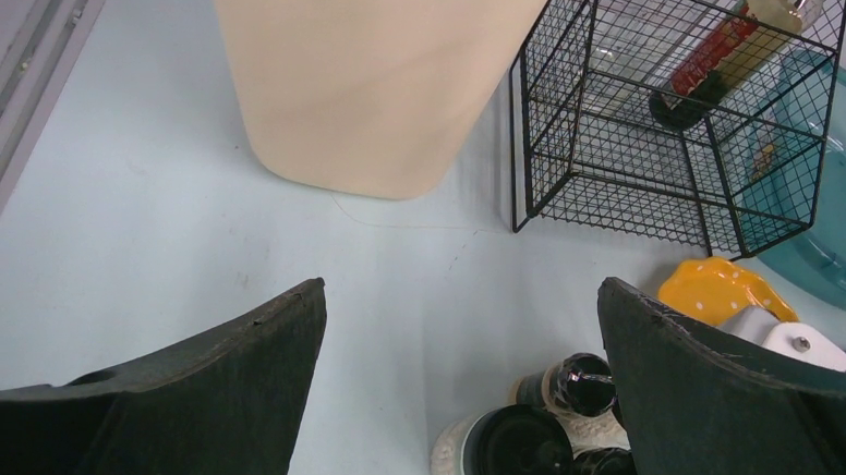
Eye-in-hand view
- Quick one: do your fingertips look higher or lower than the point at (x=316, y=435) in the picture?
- higher
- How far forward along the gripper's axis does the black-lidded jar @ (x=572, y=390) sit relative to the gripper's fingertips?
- 3.3cm
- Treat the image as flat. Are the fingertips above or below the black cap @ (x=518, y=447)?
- above
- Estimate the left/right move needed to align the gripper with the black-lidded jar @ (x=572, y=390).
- right by 7.0cm
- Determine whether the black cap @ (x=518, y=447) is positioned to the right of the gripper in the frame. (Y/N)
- Y
